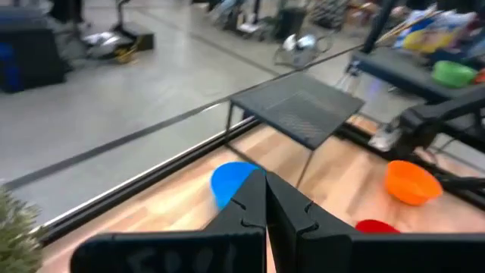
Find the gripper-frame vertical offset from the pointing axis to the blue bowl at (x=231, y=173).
Down by 17 centimetres

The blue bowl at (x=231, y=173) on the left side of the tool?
Yep

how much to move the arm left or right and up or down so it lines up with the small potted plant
Left by 25 centimetres / down by 15 centimetres

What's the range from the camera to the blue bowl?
49 centimetres

